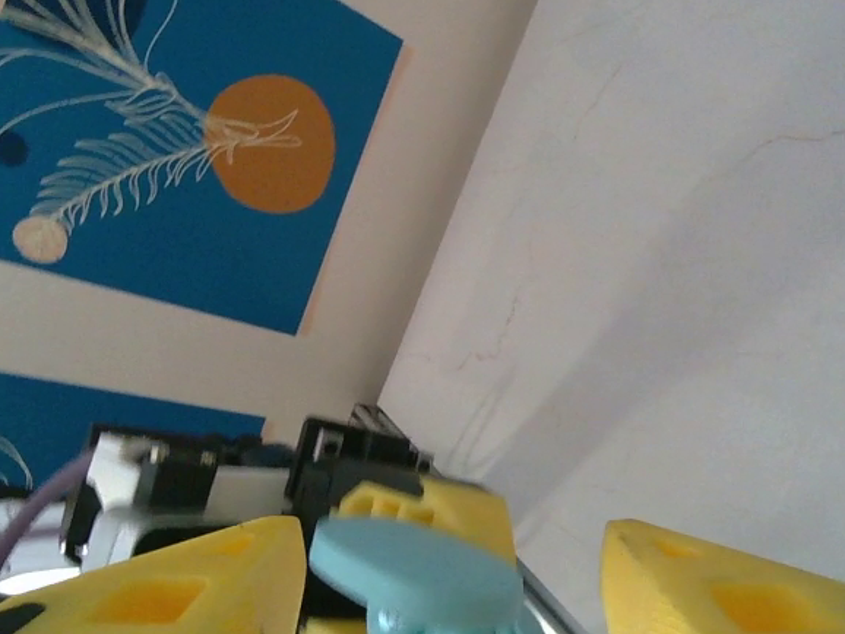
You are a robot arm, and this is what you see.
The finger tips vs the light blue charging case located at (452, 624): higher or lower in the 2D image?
higher

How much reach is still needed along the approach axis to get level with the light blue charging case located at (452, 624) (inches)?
about 0.5 in

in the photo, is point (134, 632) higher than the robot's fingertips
no

